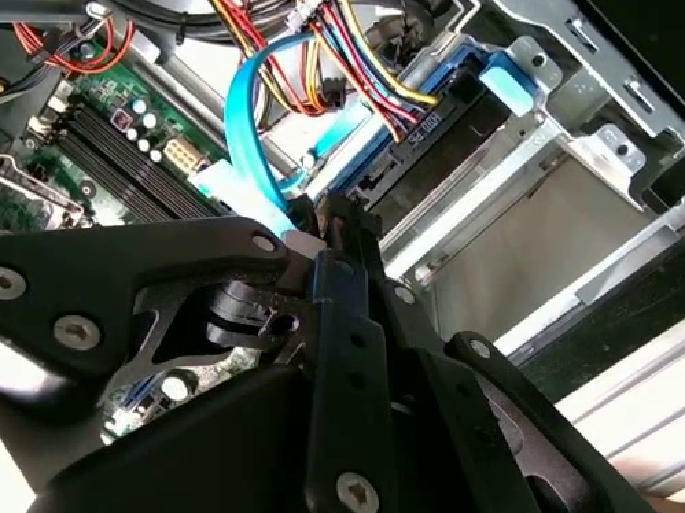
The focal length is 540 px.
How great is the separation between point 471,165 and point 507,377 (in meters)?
0.08

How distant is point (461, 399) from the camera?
0.303 feet

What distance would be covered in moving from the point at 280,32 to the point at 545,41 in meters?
0.14

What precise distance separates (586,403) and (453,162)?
0.28m

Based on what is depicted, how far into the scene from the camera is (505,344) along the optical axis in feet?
0.60

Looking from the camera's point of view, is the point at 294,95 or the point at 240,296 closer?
the point at 240,296

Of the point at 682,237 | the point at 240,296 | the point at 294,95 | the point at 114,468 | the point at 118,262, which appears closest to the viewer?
the point at 114,468

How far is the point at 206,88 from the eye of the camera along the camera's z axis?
326mm

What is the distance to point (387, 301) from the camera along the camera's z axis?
12.5cm

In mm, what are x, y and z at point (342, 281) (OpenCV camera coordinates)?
(0, 5, 116)

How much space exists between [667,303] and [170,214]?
27.6 cm

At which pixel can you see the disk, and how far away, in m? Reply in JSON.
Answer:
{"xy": [452, 147], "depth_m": 0.175}

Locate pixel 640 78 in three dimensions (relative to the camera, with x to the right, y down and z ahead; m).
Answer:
(0.078, -0.047, 0.148)

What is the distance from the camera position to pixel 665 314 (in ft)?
0.54

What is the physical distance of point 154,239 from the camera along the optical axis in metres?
0.10

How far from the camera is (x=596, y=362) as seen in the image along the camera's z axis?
17.4 centimetres

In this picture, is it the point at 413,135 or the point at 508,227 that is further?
the point at 508,227

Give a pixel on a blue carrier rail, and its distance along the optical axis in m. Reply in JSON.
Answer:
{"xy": [511, 80], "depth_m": 0.156}

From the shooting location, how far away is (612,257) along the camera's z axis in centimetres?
16.7
